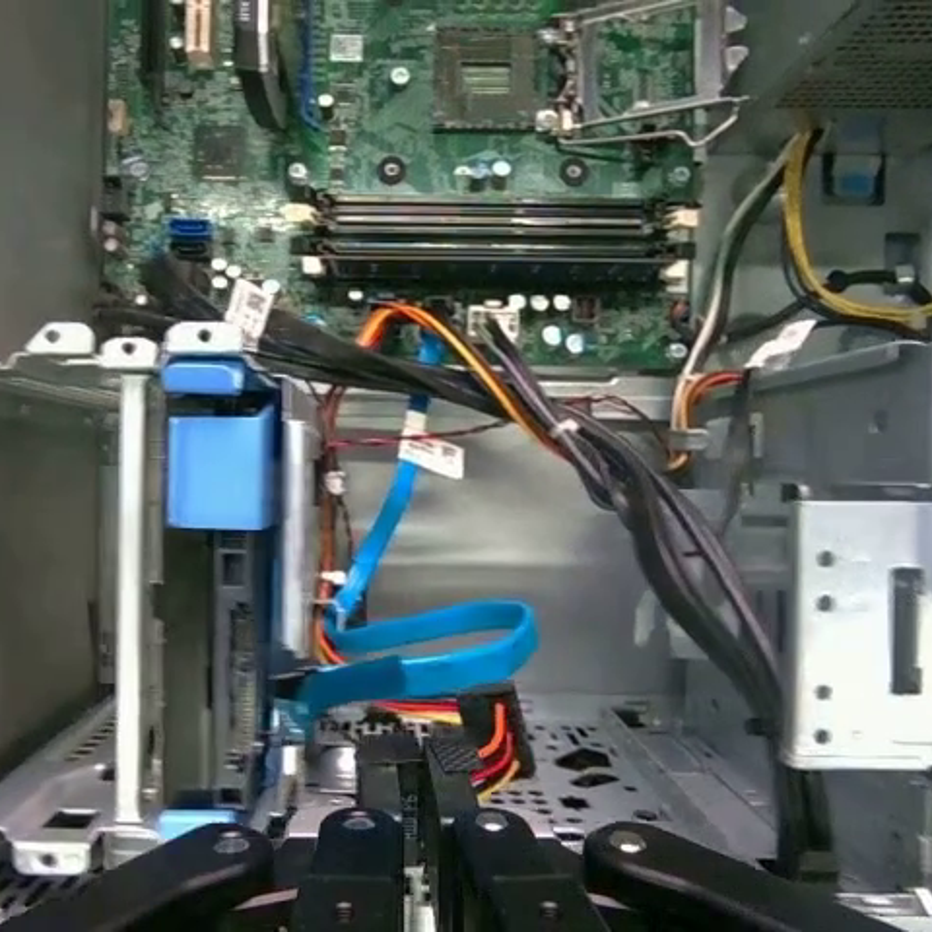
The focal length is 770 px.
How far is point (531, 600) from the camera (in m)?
0.334
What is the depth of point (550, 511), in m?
0.334
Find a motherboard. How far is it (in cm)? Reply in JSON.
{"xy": [486, 160], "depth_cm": 31.6}
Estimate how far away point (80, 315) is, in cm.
28.9
